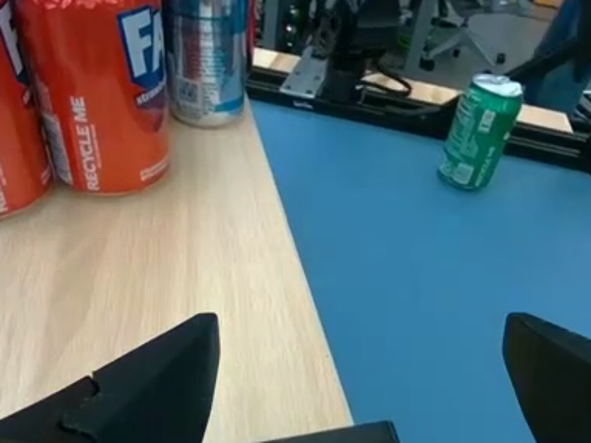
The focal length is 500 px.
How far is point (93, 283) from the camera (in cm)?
24.0
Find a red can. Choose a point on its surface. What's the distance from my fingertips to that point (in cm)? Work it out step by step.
Where the fingertips would meet: at (363, 336), depth ≈ 11.0 cm
Red can: at (87, 10), depth ≈ 21.2 cm
Ahead = object depth - fingertip depth = 21.2 - 11.0 = 10.2 cm
Right of the fingertips ≈ -10.8 cm
Down from the fingertips ≈ -12.1 cm
Distance = √(ahead² + right² + down²) = √(10.2² + (-10.8)² + (-12.1)²) = 19.2 cm
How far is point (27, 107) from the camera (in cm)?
22.9
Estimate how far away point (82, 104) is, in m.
0.237
